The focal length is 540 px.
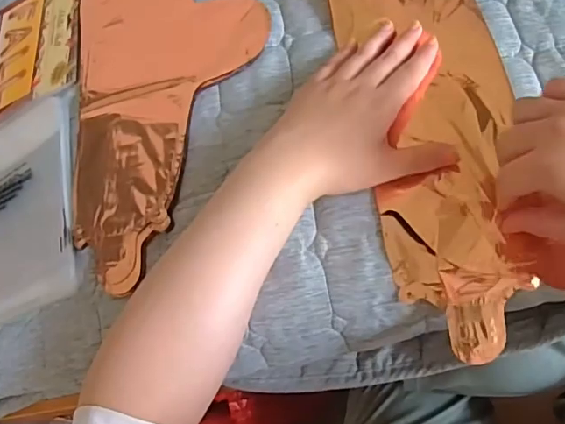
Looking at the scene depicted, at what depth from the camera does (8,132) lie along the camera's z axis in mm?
523

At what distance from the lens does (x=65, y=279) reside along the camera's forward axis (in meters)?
0.440

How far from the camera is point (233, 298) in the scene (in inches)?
14.37

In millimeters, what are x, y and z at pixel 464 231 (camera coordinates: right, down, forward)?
(126, 12, 361)

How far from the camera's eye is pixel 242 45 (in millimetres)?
470

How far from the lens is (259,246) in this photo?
368mm

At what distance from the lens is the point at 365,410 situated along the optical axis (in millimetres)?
568

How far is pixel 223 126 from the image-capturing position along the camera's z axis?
45.1cm

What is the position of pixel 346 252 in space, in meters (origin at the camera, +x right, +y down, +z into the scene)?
(0.046, 0.029, 0.385)

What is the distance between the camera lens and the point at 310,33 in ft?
1.495

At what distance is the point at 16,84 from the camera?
0.544 metres

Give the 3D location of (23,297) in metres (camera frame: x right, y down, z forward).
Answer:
(-0.240, 0.070, 0.451)
